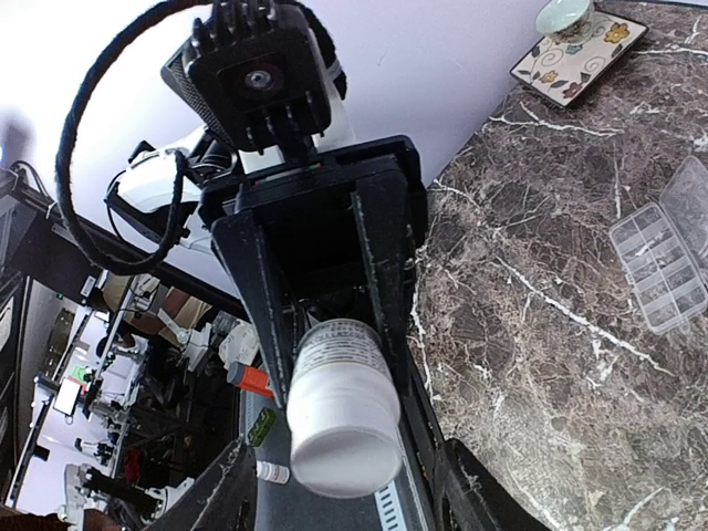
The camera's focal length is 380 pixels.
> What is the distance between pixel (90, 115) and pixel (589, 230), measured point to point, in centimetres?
It comes to 81.1 centimetres.
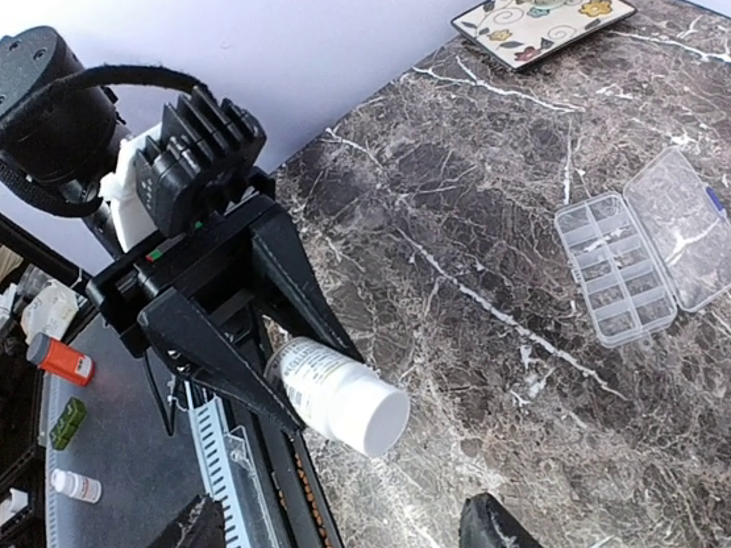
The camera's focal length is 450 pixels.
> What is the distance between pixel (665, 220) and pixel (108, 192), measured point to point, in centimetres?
It comes to 39.5 centimetres.
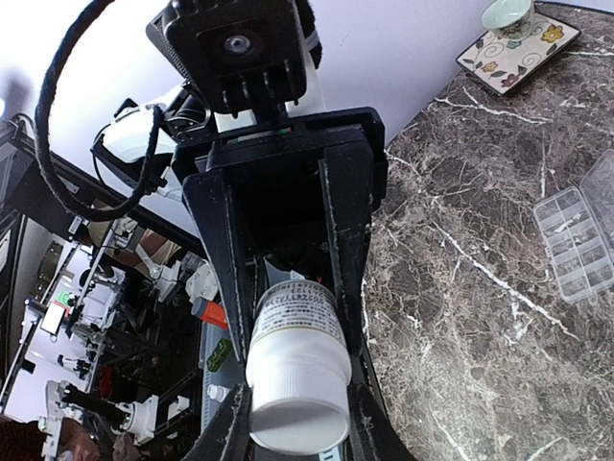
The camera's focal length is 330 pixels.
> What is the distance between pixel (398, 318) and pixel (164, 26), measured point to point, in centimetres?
It comes to 44.3 centimetres.
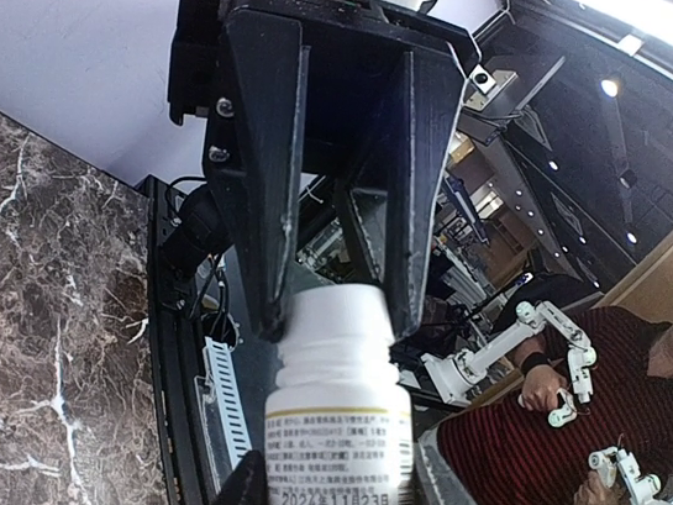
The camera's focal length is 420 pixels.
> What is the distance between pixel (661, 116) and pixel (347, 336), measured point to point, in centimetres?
It comes to 422.5 centimetres.
